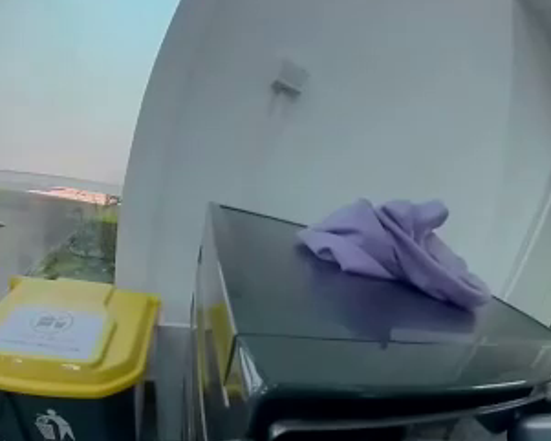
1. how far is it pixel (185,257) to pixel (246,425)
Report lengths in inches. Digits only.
32.0
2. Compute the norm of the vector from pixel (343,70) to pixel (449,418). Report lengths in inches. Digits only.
39.4
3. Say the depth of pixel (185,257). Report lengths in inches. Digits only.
33.3
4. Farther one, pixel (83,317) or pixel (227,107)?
pixel (227,107)
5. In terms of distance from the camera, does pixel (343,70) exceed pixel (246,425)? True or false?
True.
